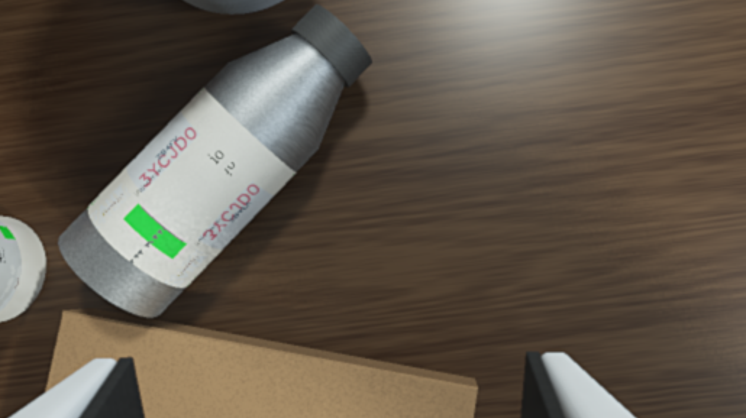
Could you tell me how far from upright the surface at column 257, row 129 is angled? ~65°.
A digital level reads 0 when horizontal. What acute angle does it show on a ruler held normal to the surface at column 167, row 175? ~87°.
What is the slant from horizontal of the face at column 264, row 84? ~21°.
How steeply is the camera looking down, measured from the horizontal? ~81°.
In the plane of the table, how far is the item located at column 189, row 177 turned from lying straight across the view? ~46°.
